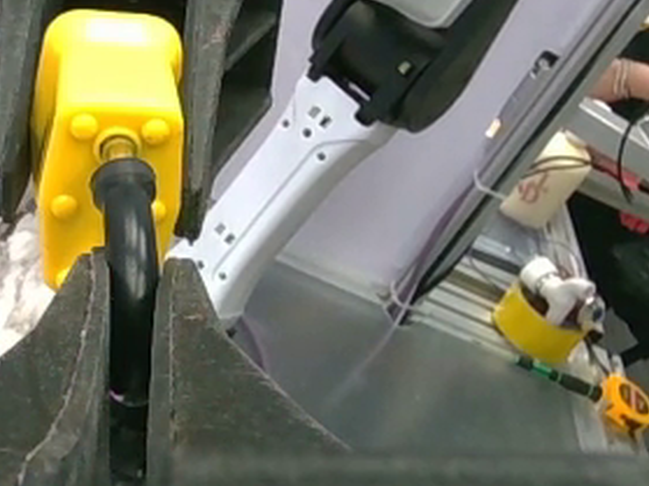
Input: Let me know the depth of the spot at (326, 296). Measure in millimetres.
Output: I'd estimate 985 millimetres.
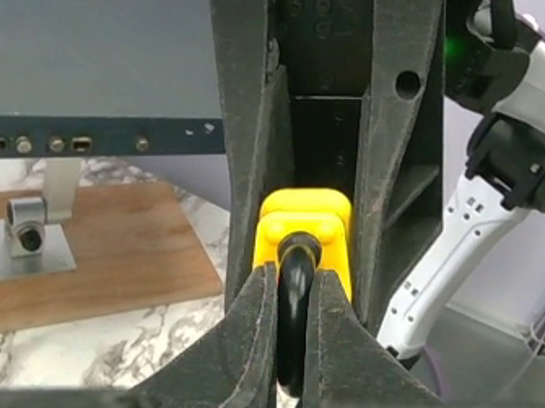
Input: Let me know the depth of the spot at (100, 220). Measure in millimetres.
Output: I'd estimate 862 millimetres.
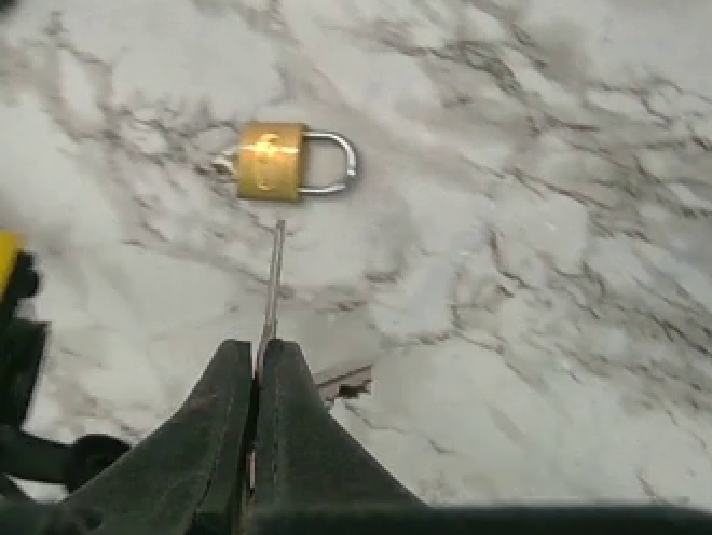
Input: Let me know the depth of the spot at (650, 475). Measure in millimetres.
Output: I'd estimate 334 millimetres.
